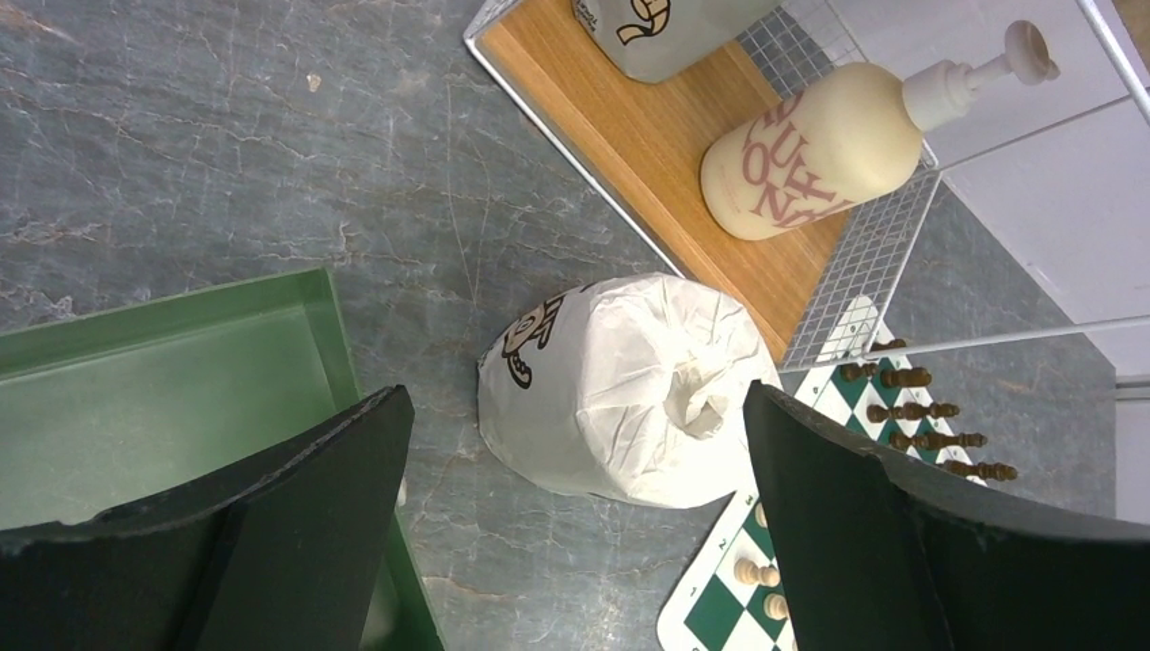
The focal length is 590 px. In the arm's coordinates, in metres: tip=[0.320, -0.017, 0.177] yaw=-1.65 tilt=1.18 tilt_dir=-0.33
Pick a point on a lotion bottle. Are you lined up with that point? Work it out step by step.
Lotion bottle: pixel (827, 149)
Spot straight below the gripper: (404, 432)
Error right in the image ≈ 0.187 m
Error up in the image ≈ 0.151 m
Image right, in the arm's axes = (cos(yaw), sin(yaw)) = (cos(-1.65), sin(-1.65)) = (-0.079, -0.997)
Image up, in the arm's axes = (-sin(yaw), cos(yaw)) = (0.997, -0.079)
Move = error right · image right + error up · image up = 0.187 · (-0.079, -0.997) + 0.151 · (0.997, -0.079) = (0.136, -0.198) m
New position = tip + move = (0.320, -0.017) + (0.136, -0.198) = (0.456, -0.215) m
Distance to move = √(0.136² + (-0.198)²) = 0.240 m
Lined up (within 0.02 m)? 0.240 ≥ 0.02, so no
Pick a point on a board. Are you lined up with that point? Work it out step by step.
Board: pixel (712, 617)
Spot straight below the gripper: (404, 432)
Error right in the image ≈ 0.199 m
Error up in the image ≈ -0.110 m
Image right, in the arm's axes = (cos(yaw), sin(yaw)) = (cos(-1.65), sin(-1.65)) = (-0.079, -0.997)
Image up, in the arm's axes = (-sin(yaw), cos(yaw)) = (0.997, -0.079)
Move = error right · image right + error up · image up = 0.199 · (-0.079, -0.997) + (-0.110) · (0.997, -0.079) = (-0.125, -0.190) m
New position = tip + move = (0.320, -0.017) + (-0.125, -0.190) = (0.195, -0.207) m
Distance to move = √((-0.125)² + (-0.190)²) = 0.227 m
Lined up (within 0.02 m)? 0.227 ≥ 0.02, so no
